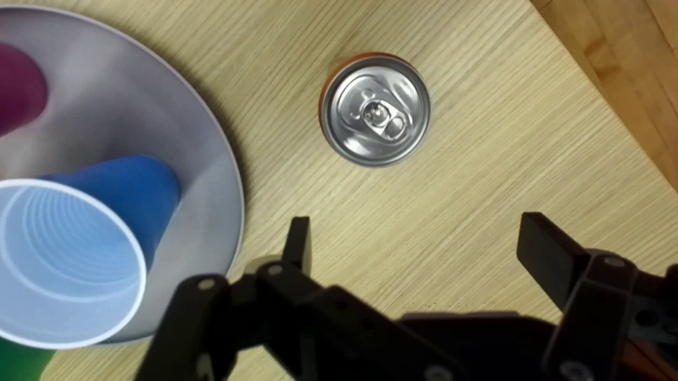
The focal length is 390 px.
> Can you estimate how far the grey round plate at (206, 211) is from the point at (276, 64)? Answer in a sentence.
Measured in 3D, the distance from the point at (276, 64) to the grey round plate at (206, 211) is 129 mm.
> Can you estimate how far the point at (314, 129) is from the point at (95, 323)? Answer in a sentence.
Measured in 3D, the distance from the point at (95, 323) to the point at (314, 129) is 184 mm.
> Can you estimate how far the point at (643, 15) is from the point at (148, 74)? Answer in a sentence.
Measured in 3D, the distance from the point at (148, 74) to the point at (643, 15) is 1201 mm.
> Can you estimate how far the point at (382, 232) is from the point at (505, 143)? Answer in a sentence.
Measured in 3D, the distance from the point at (505, 143) to the point at (382, 232) is 121 mm.
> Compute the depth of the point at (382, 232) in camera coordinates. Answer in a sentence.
The photo places the point at (382, 232) at a depth of 328 mm.
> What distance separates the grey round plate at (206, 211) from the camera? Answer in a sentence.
The distance between the lens and the grey round plate at (206, 211) is 312 mm.
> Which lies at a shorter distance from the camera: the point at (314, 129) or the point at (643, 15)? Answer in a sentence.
In this photo, of the point at (314, 129) and the point at (643, 15), the one closer to the camera is the point at (314, 129).
